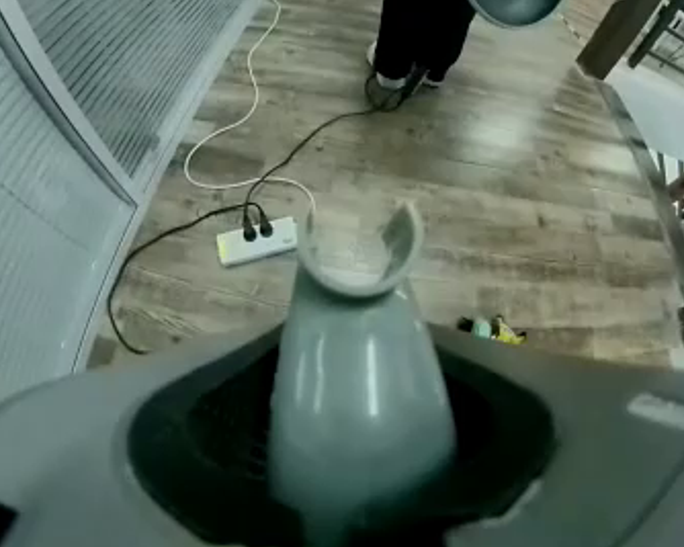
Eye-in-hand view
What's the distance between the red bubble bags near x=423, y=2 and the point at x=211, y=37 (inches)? red bubble bags not visible
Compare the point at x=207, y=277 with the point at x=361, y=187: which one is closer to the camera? the point at x=207, y=277
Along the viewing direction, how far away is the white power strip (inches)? approx. 29.5 inches
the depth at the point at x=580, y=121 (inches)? approx. 43.2 inches
